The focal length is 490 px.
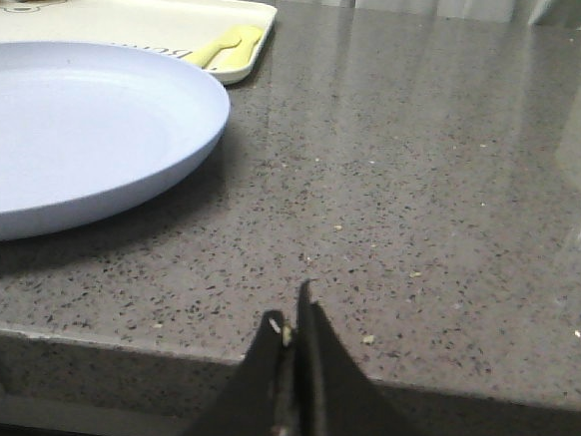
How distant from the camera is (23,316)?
0.598ft

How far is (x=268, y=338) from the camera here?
97 mm

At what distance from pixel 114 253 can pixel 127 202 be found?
0.023m

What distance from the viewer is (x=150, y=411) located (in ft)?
0.601

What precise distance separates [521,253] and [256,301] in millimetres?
133

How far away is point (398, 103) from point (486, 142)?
0.267ft

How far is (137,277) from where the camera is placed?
20.4 cm

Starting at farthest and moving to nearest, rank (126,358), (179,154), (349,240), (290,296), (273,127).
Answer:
(273,127) → (179,154) → (349,240) → (290,296) → (126,358)

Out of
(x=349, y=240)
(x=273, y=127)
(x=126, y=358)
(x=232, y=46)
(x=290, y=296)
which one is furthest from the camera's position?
(x=232, y=46)

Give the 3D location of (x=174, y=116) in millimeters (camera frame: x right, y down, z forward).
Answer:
(-75, -66, 316)

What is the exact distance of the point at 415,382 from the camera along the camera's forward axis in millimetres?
173

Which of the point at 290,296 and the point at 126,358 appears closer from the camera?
the point at 126,358

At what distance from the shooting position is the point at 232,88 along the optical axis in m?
0.395

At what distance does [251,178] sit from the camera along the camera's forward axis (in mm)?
279

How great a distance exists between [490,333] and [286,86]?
277 mm

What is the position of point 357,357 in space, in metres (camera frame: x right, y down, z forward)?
(0.024, 0.051, 0.180)

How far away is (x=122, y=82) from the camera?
34.8 centimetres

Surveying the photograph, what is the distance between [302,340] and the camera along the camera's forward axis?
9.7 centimetres

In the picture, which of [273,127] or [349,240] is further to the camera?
[273,127]

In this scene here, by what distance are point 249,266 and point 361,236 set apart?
60 millimetres

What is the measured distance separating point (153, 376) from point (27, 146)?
178 millimetres

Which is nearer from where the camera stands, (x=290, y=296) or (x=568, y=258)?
(x=290, y=296)

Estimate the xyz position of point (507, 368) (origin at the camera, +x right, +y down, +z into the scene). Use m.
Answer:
(0.079, 0.055, 0.182)
